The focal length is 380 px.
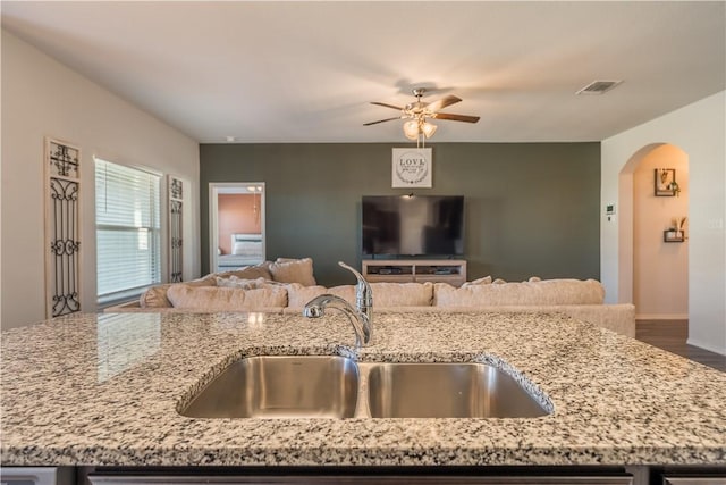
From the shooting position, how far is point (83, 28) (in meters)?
2.50

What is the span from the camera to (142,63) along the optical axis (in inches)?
118

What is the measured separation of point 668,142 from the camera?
437 centimetres

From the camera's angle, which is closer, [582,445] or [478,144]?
[582,445]

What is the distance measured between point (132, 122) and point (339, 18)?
2.83 m

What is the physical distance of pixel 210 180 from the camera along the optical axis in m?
5.75

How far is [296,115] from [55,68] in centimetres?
214

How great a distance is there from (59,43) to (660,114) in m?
5.82

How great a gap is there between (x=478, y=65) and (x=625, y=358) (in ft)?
8.77

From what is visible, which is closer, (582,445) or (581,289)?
(582,445)

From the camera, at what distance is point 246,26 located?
8.08ft

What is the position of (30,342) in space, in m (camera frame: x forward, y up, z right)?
(1.17, -0.31, -1.03)

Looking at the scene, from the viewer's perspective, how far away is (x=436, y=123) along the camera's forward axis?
4.67 meters

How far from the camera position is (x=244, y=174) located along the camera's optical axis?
5.74 metres

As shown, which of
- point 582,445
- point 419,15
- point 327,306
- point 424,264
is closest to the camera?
point 582,445

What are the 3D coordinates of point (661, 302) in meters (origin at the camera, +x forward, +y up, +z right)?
(5.35, -0.85, 4.22)

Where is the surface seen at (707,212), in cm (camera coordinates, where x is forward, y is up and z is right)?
(388, 30, 353)

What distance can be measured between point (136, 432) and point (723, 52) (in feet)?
13.7

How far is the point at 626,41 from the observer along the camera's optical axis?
8.69ft

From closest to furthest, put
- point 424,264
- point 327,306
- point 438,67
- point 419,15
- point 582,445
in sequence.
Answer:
point 582,445 → point 327,306 → point 419,15 → point 438,67 → point 424,264

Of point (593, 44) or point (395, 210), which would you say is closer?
point (593, 44)

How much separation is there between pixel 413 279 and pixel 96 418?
4849 millimetres

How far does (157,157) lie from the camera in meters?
4.55
